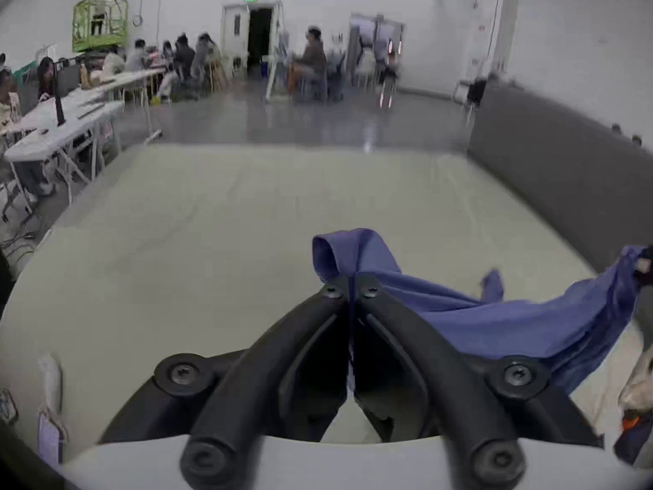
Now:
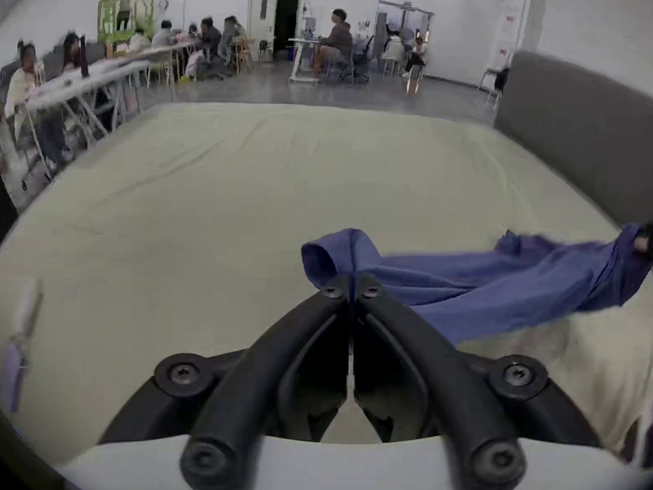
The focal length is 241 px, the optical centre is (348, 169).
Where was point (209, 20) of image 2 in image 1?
[182, 38]
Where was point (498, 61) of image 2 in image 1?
[470, 73]
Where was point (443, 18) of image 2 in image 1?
[415, 30]
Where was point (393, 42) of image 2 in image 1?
[366, 56]
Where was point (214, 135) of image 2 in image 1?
[207, 180]
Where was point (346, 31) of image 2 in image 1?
[319, 49]
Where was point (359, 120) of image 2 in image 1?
[337, 156]
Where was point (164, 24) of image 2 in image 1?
[138, 43]
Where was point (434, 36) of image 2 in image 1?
[407, 48]
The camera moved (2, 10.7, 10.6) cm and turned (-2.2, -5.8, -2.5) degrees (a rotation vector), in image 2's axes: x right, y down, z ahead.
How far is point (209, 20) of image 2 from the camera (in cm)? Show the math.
Same point in image 1: (182, 38)
Lens distortion: too large to triangulate
Depth ≈ 328.5 cm
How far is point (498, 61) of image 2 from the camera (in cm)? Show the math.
Same point in image 1: (470, 73)
Lens distortion: too large to triangulate
Depth ≈ 619.2 cm
